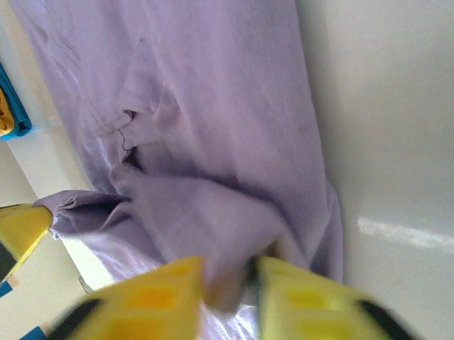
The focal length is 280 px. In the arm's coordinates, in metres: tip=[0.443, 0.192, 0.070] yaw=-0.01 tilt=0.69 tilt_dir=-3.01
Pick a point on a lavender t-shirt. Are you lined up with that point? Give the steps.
Lavender t-shirt: pixel (213, 93)
Spot straight below the gripper: (240, 258)
Gap right in the picture ~ -0.043 m
Gap up in the picture ~ 0.043 m
Picture right, in the arm's axes = (cos(yaw), sin(yaw)) = (cos(-0.01), sin(-0.01)) = (1.000, -0.010)
Picture up, in the arm's axes = (-sin(yaw), cos(yaw)) = (0.010, 1.000)
Move = gap right * picture right + gap up * picture up = -0.043 * (1.000, -0.010) + 0.043 * (0.010, 1.000) = (-0.043, 0.043) m
Goal = tip + move = (0.443, 0.192) + (-0.043, 0.043) = (0.400, 0.235) m
Length of the move = sqrt((-0.043)**2 + 0.043**2) = 0.061 m
Lined up (within 0.02 m)? 0.061 >= 0.02, so no
